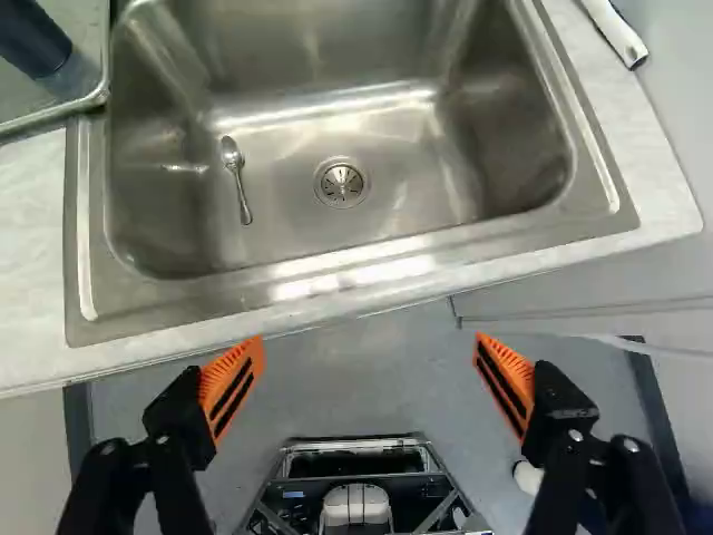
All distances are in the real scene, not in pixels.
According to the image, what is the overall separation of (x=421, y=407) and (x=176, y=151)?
1143 mm

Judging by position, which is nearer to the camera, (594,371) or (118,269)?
(118,269)

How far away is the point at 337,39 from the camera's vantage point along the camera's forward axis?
0.454 meters

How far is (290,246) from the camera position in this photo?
50.9 cm

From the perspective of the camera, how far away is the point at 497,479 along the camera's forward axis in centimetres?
108.1

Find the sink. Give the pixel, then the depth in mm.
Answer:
(324, 118), 547 mm

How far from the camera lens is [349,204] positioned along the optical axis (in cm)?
53.2

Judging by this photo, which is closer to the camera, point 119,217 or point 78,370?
point 78,370

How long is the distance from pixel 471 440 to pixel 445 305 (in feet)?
1.853

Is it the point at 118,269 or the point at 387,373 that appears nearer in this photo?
the point at 118,269

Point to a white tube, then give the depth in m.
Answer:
(613, 30), 0.343 m

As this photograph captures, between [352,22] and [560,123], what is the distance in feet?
1.203

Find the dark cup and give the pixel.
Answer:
(32, 40)

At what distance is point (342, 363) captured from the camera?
3.666 ft

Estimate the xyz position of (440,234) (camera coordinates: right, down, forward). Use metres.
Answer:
(0.082, -0.049, 0.298)

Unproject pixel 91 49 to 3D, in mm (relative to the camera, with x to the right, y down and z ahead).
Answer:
(-334, -278, 303)

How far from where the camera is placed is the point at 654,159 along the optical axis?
0.327 metres

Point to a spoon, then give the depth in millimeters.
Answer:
(236, 177), 518 millimeters

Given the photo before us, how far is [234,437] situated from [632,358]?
5.748 ft

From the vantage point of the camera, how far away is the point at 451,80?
53.3 centimetres

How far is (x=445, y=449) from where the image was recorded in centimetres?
108.7
